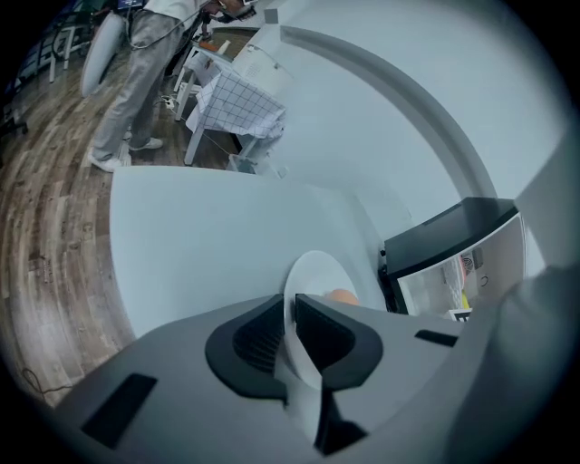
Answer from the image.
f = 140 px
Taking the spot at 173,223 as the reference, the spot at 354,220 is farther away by 0.38 m.
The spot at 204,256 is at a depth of 0.09 m.
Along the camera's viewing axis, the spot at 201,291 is 0.08 m out.
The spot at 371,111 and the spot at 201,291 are 1.15 m apart.
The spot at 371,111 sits 0.64 m from the camera.
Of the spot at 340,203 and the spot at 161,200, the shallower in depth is the spot at 161,200.
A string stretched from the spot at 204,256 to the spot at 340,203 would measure 0.41 m.
